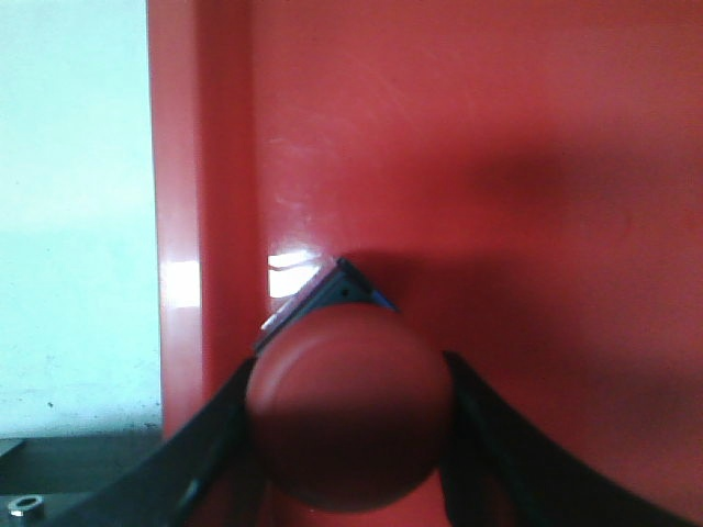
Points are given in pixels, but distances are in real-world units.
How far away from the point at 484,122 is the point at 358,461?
12.9 cm

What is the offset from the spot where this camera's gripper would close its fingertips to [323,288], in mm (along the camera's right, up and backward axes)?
(-9, 22, -23)

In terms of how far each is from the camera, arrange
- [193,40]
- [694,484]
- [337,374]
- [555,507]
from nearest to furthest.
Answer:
[555,507]
[337,374]
[193,40]
[694,484]

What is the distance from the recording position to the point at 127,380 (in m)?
0.183

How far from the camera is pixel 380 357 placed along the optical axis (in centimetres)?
8.7

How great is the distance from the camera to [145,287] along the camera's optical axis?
18.3 centimetres

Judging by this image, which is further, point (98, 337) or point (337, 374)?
point (98, 337)

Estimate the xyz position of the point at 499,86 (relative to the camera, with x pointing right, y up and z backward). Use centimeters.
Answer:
(5.0, 5.4, -18.0)

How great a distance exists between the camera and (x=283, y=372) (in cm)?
8.7

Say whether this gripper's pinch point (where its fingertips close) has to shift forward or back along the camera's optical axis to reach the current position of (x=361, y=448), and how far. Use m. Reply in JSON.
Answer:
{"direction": "back", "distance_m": 0.031}

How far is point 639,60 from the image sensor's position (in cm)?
17.9

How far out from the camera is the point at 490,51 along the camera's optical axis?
0.589 ft

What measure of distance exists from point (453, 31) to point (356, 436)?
0.142 meters

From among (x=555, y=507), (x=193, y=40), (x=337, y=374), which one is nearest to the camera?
(x=555, y=507)

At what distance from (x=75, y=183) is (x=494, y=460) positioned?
0.166 meters

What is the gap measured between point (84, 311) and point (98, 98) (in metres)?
0.073

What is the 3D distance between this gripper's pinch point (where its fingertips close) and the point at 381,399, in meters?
0.032

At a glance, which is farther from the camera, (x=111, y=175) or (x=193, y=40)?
(x=111, y=175)

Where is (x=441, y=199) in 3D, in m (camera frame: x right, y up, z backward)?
(0.031, 0.017, -0.181)

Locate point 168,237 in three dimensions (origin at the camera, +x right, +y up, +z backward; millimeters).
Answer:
(-50, 4, -153)

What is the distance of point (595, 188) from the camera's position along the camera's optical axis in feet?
0.592

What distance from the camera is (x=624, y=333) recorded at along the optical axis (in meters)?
0.182

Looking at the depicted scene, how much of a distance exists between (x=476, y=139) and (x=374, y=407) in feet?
0.392

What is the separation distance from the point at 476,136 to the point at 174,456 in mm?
140

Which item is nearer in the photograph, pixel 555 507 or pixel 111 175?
pixel 555 507

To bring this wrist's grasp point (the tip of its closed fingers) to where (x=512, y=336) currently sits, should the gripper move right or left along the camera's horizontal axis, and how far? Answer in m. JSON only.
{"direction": "right", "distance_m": 0.052}

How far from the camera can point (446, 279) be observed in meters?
0.182
